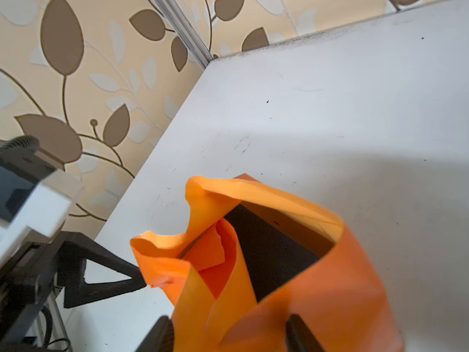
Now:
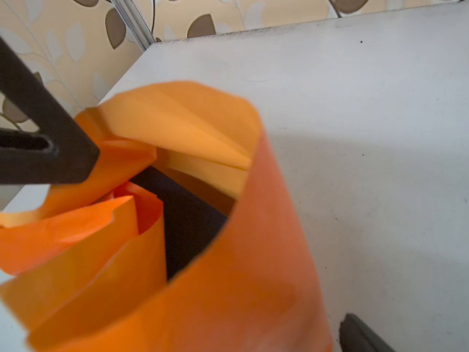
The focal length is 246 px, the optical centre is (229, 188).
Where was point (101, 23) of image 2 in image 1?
[168, 51]
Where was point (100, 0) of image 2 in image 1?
[166, 32]
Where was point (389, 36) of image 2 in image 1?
[456, 27]
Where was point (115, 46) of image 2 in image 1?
[179, 69]
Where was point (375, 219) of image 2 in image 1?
[438, 223]
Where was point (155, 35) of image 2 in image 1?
[212, 52]
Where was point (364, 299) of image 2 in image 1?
[426, 297]
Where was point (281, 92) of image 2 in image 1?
[337, 100]
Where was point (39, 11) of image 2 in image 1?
[123, 55]
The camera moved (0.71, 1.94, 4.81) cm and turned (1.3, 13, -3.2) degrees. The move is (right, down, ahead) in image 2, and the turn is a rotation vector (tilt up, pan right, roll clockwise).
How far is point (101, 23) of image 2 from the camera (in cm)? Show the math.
Match in image 1: (168, 51)
Lens distortion: small, but non-square pixels can throw off triangulation
Estimated depth ≈ 61.1 cm
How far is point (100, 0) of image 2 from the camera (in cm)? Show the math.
Match in image 1: (166, 32)
Lens distortion: small, but non-square pixels can throw off triangulation
Estimated depth ≈ 59.9 cm
